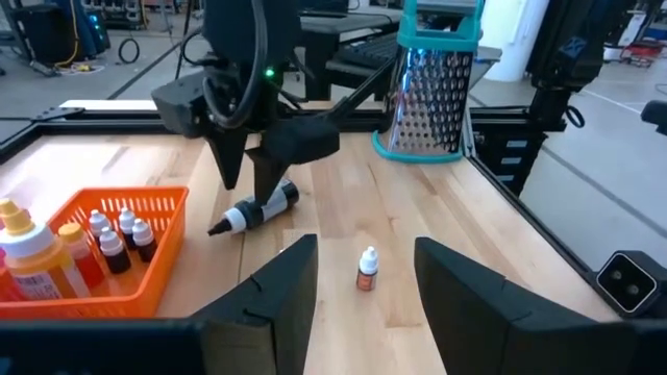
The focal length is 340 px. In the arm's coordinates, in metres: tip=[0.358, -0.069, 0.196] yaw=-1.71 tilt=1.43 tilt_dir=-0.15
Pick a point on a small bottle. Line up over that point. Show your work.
Small bottle: pixel (367, 275)
Going straight down, the gripper lands: below the picture
Gap right in the picture ~ 0.029 m
Gap up in the picture ~ 0.161 m
Picture right, in the arm's axes = (cos(yaw), sin(yaw)) = (cos(-1.71), sin(-1.71)) = (-0.139, -0.990)
Picture up, in the arm's axes = (-sin(yaw), cos(yaw)) = (0.990, -0.139)
Move = gap right * picture right + gap up * picture up = 0.029 * (-0.139, -0.990) + 0.161 * (0.990, -0.139) = (0.155, -0.051) m
New position = tip + move = (0.358, -0.069) + (0.155, -0.051) = (0.513, -0.120) m
Length of the move = sqrt(0.155**2 + (-0.051)**2) = 0.163 m
Already lined up (within 0.02 m)? 0.163 >= 0.02, so no
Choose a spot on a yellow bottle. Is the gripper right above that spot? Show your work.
Yellow bottle: pixel (40, 264)
Going straight down, the gripper lands: below the picture
Gap right in the picture ~ -0.218 m
Gap up in the picture ~ 0.099 m
Picture right, in the arm's axes = (cos(yaw), sin(yaw)) = (cos(-1.71), sin(-1.71)) = (-0.139, -0.990)
Picture up, in the arm's axes = (-sin(yaw), cos(yaw)) = (0.990, -0.139)
Move = gap right * picture right + gap up * picture up = -0.218 * (-0.139, -0.990) + 0.099 * (0.990, -0.139) = (0.128, 0.202) m
New position = tip + move = (0.358, -0.069) + (0.128, 0.202) = (0.486, 0.133) m
Length of the move = sqrt(0.128**2 + 0.202**2) = 0.239 m
Lined up (within 0.02 m)? 0.239 >= 0.02, so no
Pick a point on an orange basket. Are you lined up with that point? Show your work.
Orange basket: pixel (130, 300)
Going straight down, the gripper lands: below the picture
Gap right in the picture ~ -0.152 m
Gap up in the picture ~ 0.089 m
Picture right, in the arm's axes = (cos(yaw), sin(yaw)) = (cos(-1.71), sin(-1.71)) = (-0.139, -0.990)
Picture up, in the arm's axes = (-sin(yaw), cos(yaw)) = (0.990, -0.139)
Move = gap right * picture right + gap up * picture up = -0.152 * (-0.139, -0.990) + 0.089 * (0.990, -0.139) = (0.109, 0.138) m
New position = tip + move = (0.358, -0.069) + (0.109, 0.138) = (0.467, 0.069) m
Length of the move = sqrt(0.109**2 + 0.138**2) = 0.176 m
Lined up (within 0.02 m)? 0.176 >= 0.02, so no
